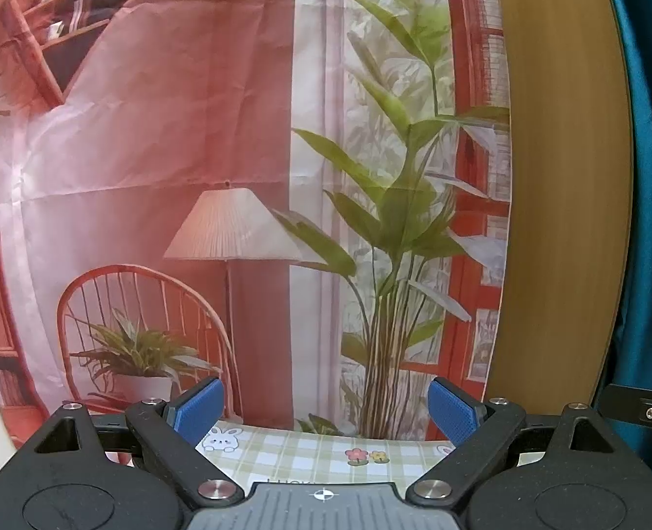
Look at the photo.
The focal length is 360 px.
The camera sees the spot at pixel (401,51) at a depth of 537 mm.
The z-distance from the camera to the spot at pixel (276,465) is 562 mm.
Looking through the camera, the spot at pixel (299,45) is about 531 mm away.
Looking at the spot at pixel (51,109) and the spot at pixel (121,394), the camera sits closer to the spot at pixel (51,109).
